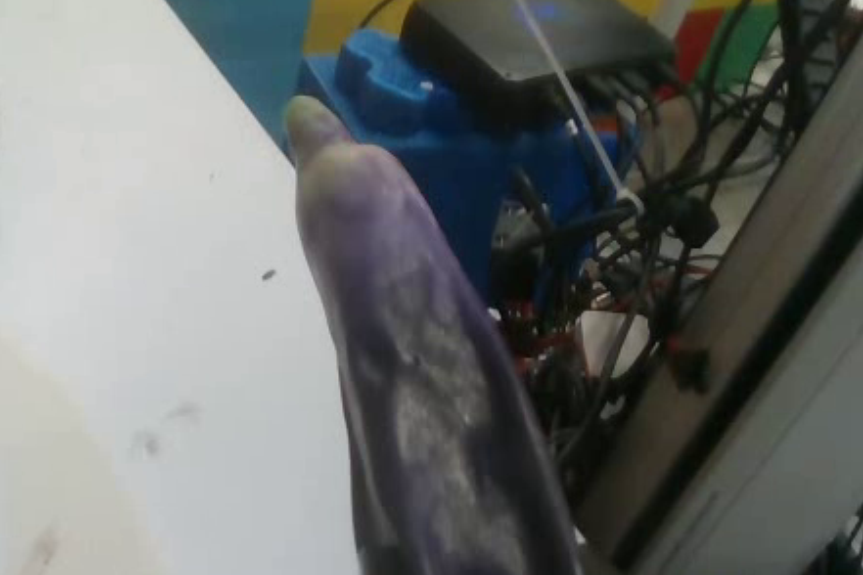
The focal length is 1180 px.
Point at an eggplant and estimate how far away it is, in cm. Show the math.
Location: (456, 470)
Edge pixels: (360, 481), (535, 420)
Size in the image = sqrt((535 - 360)^2 + (481 - 420)^2) = 185 px
Actual size ≈ 2.9 cm
Depth = focal length * actual size / size in the image = 1180 * 2.9 / 185 = 18.5 cm
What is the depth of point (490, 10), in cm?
107.6
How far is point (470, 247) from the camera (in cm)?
113.8
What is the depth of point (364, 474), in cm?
18.3
